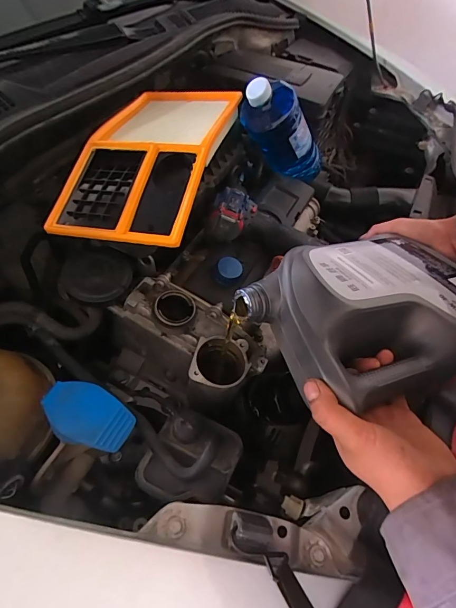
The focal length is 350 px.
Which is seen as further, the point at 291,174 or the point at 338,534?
the point at 291,174

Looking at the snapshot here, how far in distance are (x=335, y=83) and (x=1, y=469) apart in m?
1.002

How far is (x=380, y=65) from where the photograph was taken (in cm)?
97.2

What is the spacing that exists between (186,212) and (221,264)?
4.41 inches

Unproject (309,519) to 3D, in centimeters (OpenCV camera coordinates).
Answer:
(8.7, 23.1, 37.8)

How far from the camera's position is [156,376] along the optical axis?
571 millimetres

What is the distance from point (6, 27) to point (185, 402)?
1.112m

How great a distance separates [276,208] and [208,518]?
0.528 meters

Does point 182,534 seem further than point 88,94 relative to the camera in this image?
No

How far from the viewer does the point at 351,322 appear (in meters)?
0.336

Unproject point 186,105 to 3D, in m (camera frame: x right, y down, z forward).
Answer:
(-0.075, -0.356, 0.630)

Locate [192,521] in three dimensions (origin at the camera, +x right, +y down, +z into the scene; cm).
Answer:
(-3.2, 19.7, 31.8)

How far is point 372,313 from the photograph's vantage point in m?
0.344

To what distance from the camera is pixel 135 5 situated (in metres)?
0.757

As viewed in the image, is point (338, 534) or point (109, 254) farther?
point (109, 254)

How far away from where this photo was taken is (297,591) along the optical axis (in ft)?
0.942

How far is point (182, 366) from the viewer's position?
50.2cm

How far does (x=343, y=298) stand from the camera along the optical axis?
13.68 inches

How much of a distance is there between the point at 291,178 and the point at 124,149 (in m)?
0.352

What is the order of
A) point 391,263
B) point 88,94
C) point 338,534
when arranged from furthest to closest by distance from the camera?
1. point 88,94
2. point 391,263
3. point 338,534

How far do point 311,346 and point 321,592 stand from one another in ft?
0.672

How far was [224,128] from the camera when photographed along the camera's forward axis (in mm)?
541

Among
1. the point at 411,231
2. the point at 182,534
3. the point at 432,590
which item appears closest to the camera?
the point at 432,590
